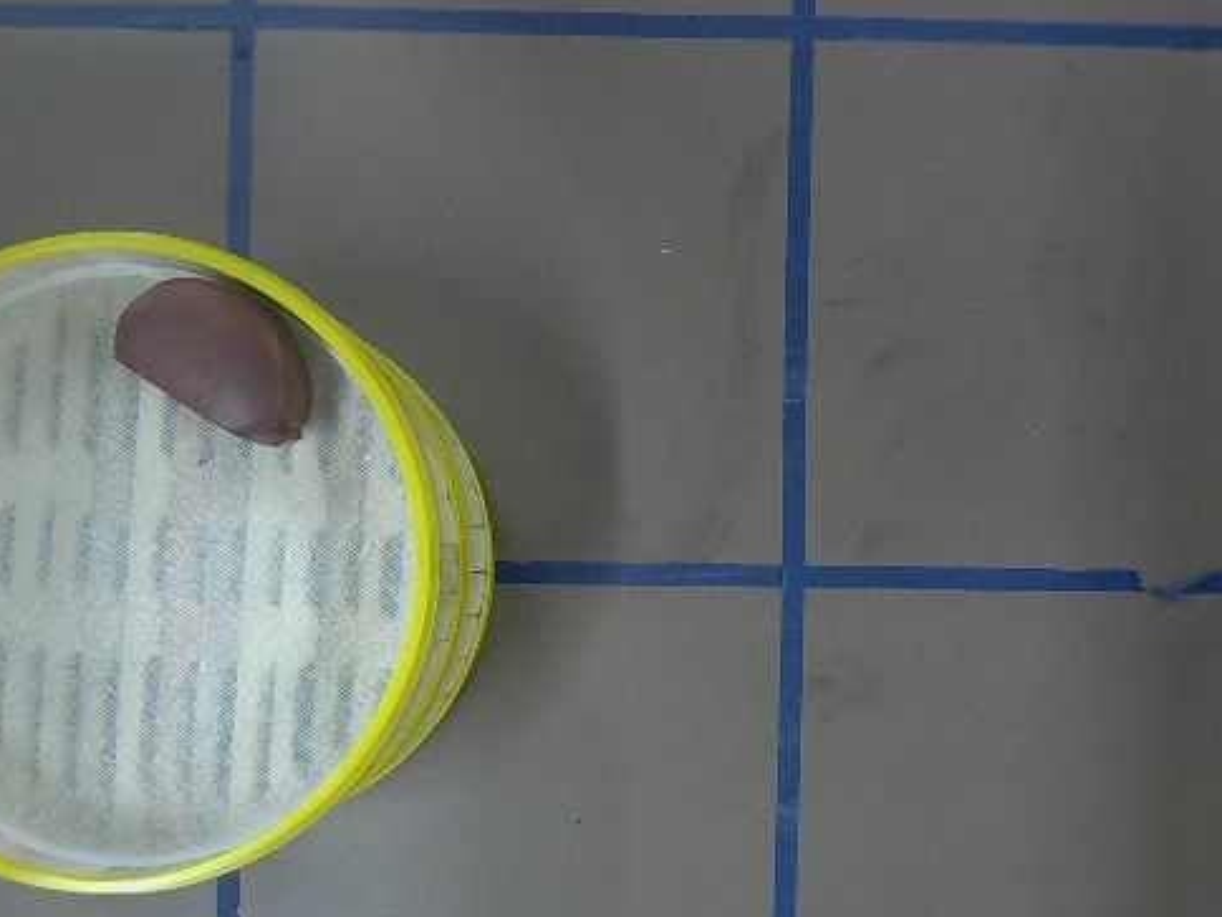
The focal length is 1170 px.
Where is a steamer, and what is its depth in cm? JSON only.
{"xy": [453, 587], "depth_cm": 42.6}
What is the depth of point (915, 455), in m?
0.511
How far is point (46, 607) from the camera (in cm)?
42.3
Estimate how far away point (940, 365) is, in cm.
51.0
